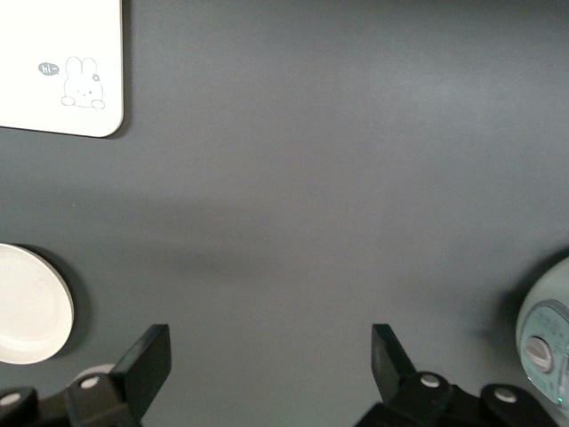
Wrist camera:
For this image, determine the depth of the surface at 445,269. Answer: ~48 centimeters.
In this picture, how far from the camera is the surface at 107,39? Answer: ~43 centimeters.
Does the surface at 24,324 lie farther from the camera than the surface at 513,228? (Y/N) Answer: Y.
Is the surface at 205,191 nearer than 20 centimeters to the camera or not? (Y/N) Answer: N.
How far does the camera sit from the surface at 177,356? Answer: ~55 centimeters.
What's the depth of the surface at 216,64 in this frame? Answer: ~43 centimeters.
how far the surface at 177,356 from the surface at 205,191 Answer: ~27 centimeters.
